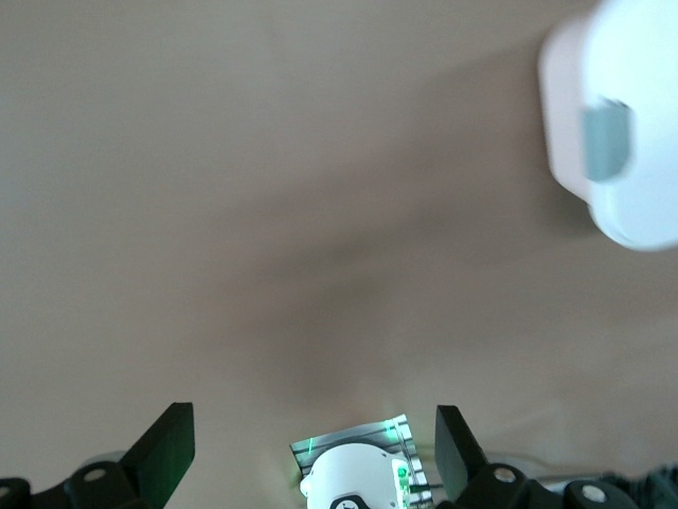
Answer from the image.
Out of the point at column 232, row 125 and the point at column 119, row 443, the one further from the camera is the point at column 119, row 443.
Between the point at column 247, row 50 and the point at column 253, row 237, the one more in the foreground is the point at column 247, row 50.
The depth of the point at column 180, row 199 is 49.0 centimeters.
